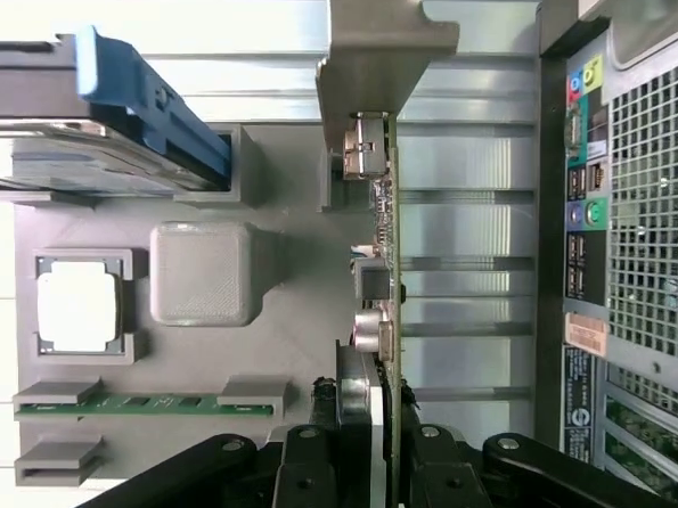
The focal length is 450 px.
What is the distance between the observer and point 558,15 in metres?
0.23

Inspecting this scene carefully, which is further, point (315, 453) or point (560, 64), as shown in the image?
point (560, 64)

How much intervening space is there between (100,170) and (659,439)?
0.835 feet

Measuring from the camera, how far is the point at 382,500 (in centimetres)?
10.9

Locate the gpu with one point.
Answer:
(390, 270)

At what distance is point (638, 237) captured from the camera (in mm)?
190

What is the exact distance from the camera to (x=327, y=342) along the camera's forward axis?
26.3 centimetres

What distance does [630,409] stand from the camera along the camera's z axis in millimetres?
215

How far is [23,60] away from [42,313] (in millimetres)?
177

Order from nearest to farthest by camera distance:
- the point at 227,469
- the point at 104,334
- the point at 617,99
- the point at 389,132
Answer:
1. the point at 227,469
2. the point at 389,132
3. the point at 617,99
4. the point at 104,334

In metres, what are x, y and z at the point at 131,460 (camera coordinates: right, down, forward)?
(-0.123, 0.123, 0.261)

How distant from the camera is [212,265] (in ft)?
0.39

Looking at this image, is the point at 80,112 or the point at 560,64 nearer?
the point at 80,112

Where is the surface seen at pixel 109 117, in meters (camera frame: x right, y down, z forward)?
(-0.058, -0.035, 0.114)

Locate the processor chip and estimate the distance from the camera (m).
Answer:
(78, 306), 0.244 m

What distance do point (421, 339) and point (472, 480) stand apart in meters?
0.19

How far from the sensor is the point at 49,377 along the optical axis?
0.850 feet

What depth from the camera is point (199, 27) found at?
0.26m

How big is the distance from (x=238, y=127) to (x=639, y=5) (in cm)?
18.9
